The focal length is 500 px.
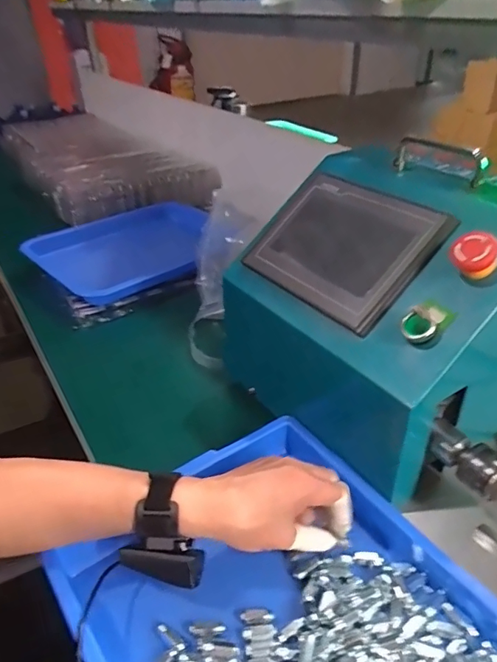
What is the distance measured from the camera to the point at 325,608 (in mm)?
421

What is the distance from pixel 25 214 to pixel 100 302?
70.7 cm

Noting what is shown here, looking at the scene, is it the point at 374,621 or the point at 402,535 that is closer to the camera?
the point at 374,621

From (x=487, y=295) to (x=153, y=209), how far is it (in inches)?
33.05

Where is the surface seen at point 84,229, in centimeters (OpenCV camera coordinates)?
(-34.3, -21.2, 103.8)

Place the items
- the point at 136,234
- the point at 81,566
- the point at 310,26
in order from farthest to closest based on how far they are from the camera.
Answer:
1. the point at 136,234
2. the point at 310,26
3. the point at 81,566

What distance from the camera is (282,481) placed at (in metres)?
0.424

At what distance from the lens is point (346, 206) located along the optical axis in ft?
1.802

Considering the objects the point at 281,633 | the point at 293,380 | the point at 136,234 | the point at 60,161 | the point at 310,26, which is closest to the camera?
the point at 281,633

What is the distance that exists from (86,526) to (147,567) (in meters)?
0.063

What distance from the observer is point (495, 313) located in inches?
16.60

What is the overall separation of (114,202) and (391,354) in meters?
0.856

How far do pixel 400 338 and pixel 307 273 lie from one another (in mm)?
131

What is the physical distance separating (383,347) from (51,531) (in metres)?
0.330

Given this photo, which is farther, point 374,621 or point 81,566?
point 81,566

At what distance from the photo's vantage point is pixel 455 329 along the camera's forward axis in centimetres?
42.8

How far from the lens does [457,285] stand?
1.465 ft

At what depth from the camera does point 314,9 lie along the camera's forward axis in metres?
0.724

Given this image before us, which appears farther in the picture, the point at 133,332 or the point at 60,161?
the point at 60,161

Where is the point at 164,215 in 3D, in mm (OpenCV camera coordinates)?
(-188, -260, 1116)

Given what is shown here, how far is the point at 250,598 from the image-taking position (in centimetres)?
44.0

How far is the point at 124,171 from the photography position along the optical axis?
50.14 inches

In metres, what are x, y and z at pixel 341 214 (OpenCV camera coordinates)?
(0.103, -0.129, 0.551)
